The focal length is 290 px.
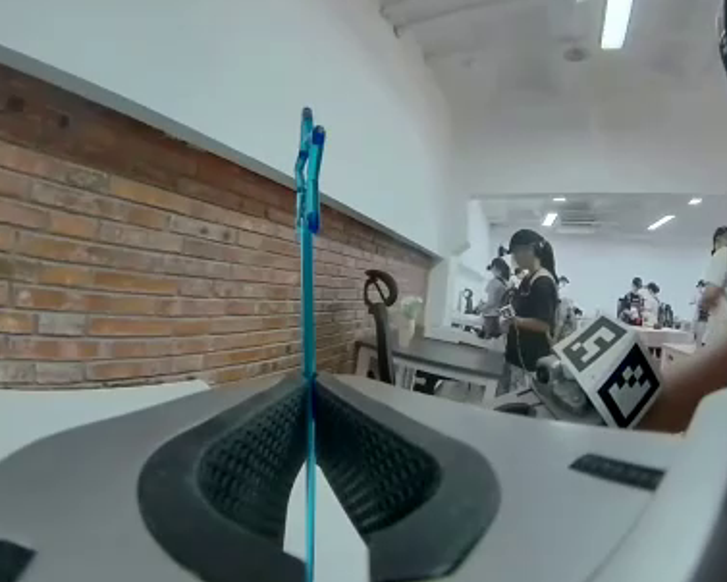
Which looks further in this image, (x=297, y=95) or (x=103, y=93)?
(x=297, y=95)

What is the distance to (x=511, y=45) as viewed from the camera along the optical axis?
76.91 inches

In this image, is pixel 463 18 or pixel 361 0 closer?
pixel 361 0

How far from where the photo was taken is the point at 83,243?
488 millimetres

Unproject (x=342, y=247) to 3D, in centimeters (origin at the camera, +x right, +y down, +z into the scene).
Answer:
(-10.9, -22.6, 152.9)

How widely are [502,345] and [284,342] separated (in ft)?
4.916

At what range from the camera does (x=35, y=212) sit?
1.225ft

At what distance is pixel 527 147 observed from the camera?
273.2 cm

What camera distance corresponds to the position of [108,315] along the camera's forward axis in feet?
1.882

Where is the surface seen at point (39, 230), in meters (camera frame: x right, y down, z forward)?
(-0.694, -0.093, 0.389)

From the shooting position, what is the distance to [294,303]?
4.029 ft

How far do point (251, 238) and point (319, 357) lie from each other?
734 millimetres

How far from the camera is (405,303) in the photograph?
6.704ft

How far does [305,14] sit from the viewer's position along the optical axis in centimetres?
81.5

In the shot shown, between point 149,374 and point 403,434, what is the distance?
2.900ft

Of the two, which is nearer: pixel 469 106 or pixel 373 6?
pixel 373 6

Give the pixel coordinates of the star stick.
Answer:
[309, 311]

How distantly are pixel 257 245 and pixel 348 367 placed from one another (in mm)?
1006
